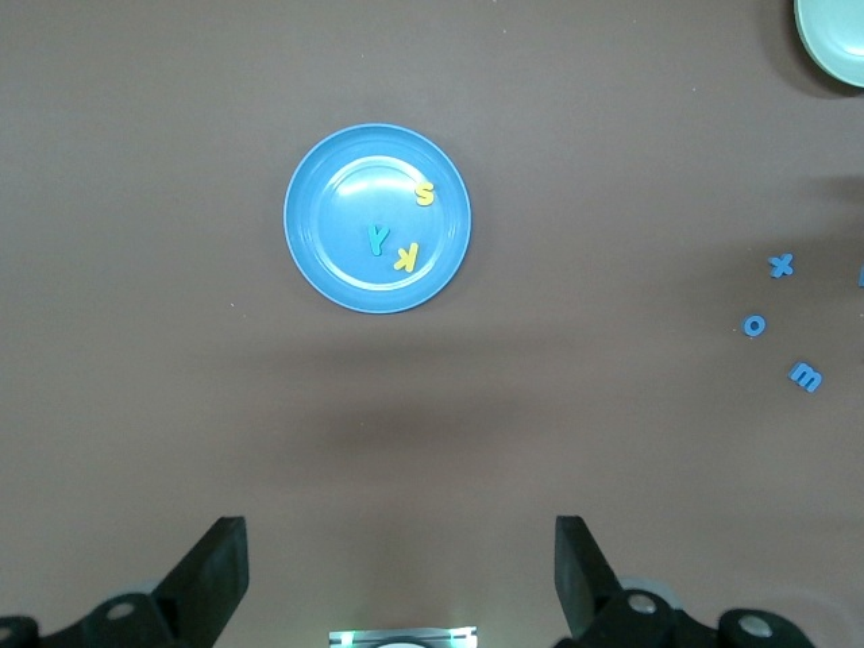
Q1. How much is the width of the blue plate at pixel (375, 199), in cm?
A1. ~19.7 centimetres

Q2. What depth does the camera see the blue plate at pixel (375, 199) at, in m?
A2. ~0.566 metres

